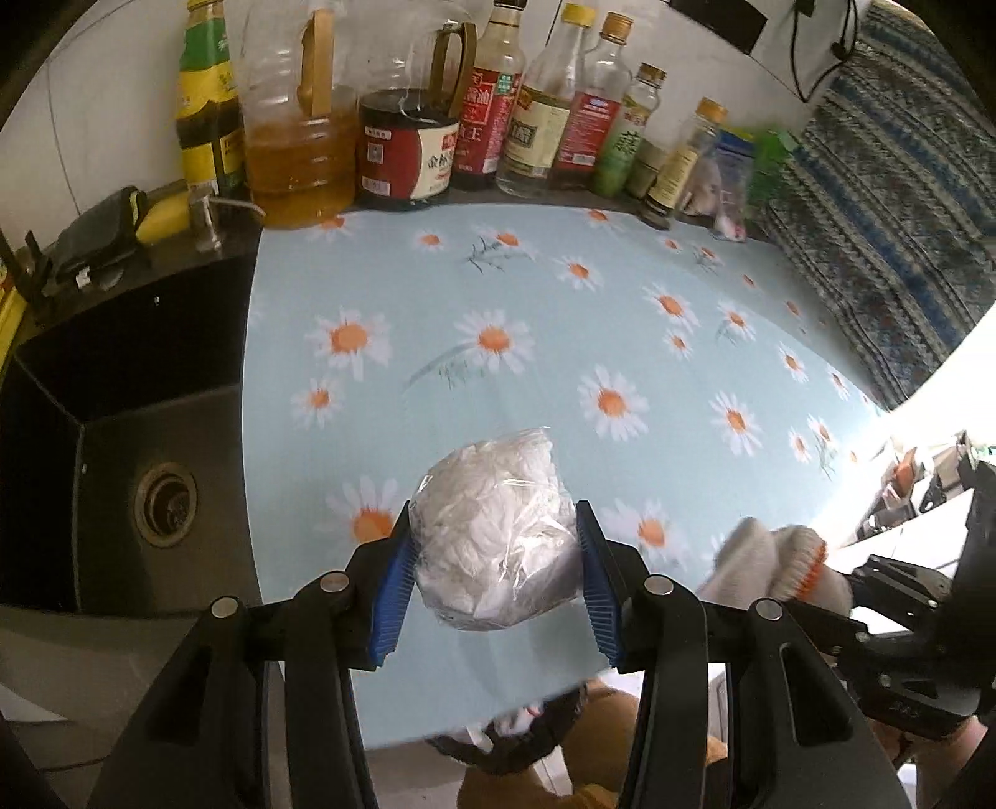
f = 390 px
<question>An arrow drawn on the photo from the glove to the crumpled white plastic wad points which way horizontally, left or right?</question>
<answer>Left</answer>
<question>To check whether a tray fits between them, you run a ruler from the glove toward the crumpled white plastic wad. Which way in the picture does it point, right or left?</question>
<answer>Left</answer>
